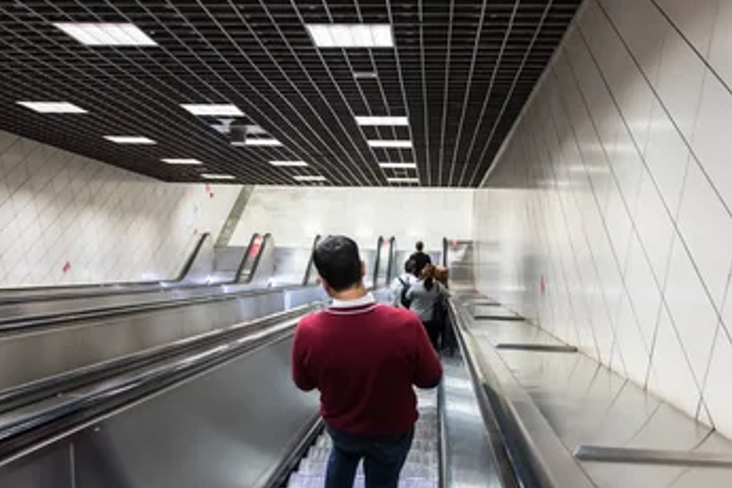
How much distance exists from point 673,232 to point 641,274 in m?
0.45

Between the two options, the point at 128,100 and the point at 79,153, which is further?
the point at 79,153

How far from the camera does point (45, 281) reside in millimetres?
12249

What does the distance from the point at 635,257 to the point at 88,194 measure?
41.9 ft

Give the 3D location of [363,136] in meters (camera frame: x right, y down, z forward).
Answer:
(-0.04, -1.68, 10.60)

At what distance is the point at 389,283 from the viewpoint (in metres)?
16.6

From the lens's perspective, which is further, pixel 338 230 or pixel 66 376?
pixel 338 230

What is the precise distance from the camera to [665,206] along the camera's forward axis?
116 inches

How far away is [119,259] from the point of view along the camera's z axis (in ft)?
50.2

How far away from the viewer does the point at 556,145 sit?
5931 millimetres

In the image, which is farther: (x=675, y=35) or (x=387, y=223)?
(x=387, y=223)

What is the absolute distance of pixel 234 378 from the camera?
365 centimetres

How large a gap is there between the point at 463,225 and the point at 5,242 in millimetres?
13533

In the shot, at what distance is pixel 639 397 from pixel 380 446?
3.85 ft

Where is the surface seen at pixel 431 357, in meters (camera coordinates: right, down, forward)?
(0.27, 0.47, 2.74)

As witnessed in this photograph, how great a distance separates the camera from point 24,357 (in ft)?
16.1

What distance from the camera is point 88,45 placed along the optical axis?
6.18 meters

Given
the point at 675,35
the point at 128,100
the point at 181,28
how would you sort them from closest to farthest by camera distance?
the point at 675,35
the point at 181,28
the point at 128,100

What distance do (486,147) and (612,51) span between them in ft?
23.8

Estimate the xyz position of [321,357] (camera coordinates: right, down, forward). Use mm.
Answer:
(-183, 467, 2692)

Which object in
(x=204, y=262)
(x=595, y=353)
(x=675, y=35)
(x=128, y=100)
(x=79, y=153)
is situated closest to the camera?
(x=675, y=35)

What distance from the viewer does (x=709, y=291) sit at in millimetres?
2413

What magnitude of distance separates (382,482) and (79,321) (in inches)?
146
